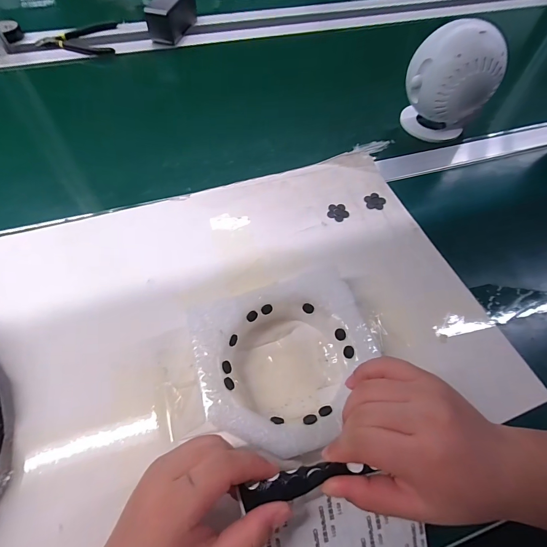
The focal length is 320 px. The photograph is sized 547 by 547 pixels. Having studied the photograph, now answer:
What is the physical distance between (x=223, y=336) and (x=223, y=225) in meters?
0.159

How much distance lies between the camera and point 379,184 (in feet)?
1.363

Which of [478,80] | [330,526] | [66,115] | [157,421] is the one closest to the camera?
[330,526]

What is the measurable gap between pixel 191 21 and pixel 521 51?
108.3 centimetres

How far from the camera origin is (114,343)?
29.6 centimetres

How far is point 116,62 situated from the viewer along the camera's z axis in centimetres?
62.4

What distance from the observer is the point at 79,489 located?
0.234 metres

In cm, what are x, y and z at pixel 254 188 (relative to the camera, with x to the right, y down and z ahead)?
(-2.4, -11.0, 41.1)

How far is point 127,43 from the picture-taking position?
613 millimetres

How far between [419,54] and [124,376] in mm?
528

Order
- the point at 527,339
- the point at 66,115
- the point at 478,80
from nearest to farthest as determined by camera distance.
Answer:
the point at 527,339 < the point at 478,80 < the point at 66,115

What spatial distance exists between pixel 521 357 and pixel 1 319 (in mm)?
491

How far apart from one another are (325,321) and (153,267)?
0.192 metres

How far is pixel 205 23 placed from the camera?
65.9 cm

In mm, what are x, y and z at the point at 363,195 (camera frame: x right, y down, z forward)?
(115, -100, 407)

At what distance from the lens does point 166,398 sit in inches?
10.64

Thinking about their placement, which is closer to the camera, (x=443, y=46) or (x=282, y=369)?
(x=282, y=369)

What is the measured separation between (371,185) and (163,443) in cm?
36.5

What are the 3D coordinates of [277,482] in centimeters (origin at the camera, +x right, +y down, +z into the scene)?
(0.2, 12.5, 19.2)

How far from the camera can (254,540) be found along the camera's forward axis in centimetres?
17.4

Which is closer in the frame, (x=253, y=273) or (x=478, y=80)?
(x=253, y=273)

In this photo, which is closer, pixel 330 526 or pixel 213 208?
pixel 330 526

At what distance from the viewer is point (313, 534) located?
0.206 meters
